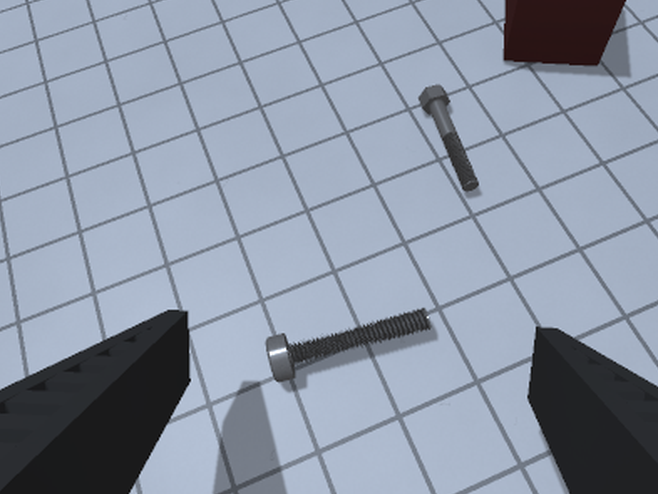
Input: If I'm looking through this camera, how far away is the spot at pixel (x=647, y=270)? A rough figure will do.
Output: Close to 155 millimetres.
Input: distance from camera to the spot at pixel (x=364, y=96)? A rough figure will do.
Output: Roughly 190 millimetres from the viewpoint.
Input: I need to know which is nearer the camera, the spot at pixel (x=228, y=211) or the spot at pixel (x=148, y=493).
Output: The spot at pixel (x=148, y=493) is nearer the lens.
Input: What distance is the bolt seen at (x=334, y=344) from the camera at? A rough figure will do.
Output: About 145 millimetres.
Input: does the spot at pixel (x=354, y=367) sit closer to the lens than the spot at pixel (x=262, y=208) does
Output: Yes.
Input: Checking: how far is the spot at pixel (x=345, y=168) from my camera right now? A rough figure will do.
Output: That's 178 millimetres.
